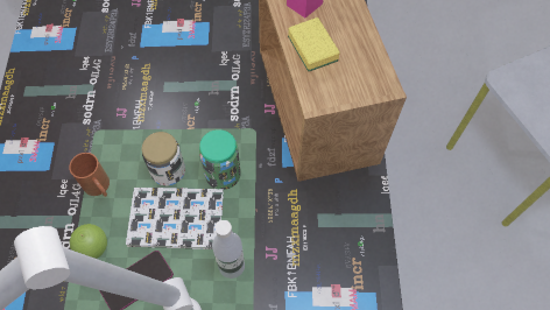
Question: Guess how far the jar at (x=220, y=159) is from the lens.
(A) 164.4 centimetres
(B) 111.5 centimetres
Answer: (B) 111.5 centimetres

Question: What depth does the camera see the sponge at (x=314, y=44) at?
(A) 203.1 centimetres
(B) 107.6 centimetres
(C) 383.3 centimetres
Answer: (B) 107.6 centimetres

Question: At what distance from the camera does point (x=416, y=305) appear?
(A) 136.0 centimetres
(B) 191.9 centimetres
Answer: (B) 191.9 centimetres

Question: Which object has the greater depth, point (x=168, y=301) or point (x=359, y=20)?
(A) point (x=359, y=20)
(B) point (x=168, y=301)
Answer: (A) point (x=359, y=20)

